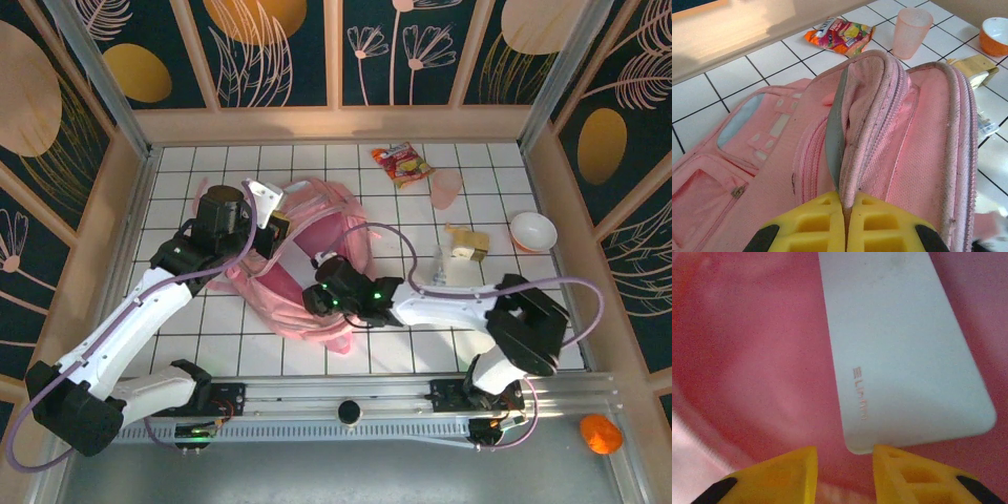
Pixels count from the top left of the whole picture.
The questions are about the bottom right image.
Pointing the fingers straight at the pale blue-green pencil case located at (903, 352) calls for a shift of 29 millimetres to the right and 39 millimetres up.
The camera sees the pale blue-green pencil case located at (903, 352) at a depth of 102 millimetres.
